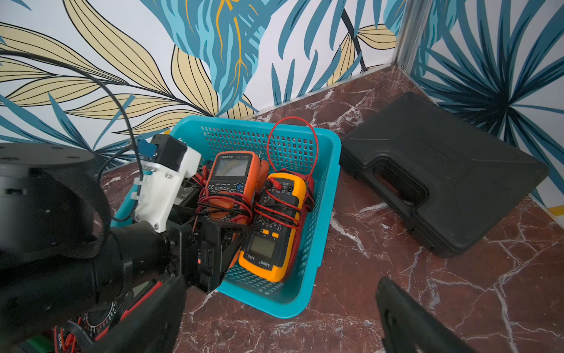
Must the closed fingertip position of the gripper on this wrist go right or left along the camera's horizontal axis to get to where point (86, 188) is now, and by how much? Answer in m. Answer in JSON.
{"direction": "left", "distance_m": 0.132}

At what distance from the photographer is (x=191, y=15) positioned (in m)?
0.386

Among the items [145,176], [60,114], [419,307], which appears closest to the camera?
[419,307]

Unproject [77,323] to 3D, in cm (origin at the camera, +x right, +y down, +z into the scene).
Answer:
(-33.8, 23.6, 33.5)

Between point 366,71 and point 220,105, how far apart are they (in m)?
0.425

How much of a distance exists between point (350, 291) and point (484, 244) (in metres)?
0.215

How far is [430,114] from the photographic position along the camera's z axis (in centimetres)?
35.6

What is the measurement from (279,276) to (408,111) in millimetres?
355

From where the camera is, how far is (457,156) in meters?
0.310

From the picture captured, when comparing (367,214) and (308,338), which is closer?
(308,338)

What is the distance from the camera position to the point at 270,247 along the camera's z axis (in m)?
0.275

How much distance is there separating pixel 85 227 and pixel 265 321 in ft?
0.912

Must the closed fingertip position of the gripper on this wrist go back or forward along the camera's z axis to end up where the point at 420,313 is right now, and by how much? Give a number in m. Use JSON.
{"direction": "back", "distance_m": 0.026}

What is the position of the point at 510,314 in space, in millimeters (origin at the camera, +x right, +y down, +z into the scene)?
(308, 173, 261)

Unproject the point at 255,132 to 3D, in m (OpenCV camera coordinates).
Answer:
(-0.042, -0.076, 0.387)

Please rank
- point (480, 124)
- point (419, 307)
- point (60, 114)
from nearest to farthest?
point (419, 307)
point (480, 124)
point (60, 114)

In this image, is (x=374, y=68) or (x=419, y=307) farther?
(x=374, y=68)

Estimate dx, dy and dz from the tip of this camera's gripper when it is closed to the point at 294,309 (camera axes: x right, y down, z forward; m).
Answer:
(0.019, 0.092, 0.129)

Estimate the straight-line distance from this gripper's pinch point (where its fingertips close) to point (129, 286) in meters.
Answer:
0.165

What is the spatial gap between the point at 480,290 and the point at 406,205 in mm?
139

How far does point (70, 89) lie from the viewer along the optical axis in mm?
427

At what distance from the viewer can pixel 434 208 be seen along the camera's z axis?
281 mm

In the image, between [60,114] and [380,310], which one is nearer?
[380,310]

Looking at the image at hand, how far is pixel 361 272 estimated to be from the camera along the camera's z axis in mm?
320

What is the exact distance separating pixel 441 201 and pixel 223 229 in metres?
0.303

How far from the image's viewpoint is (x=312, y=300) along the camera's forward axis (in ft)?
1.034

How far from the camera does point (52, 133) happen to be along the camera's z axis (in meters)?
0.487
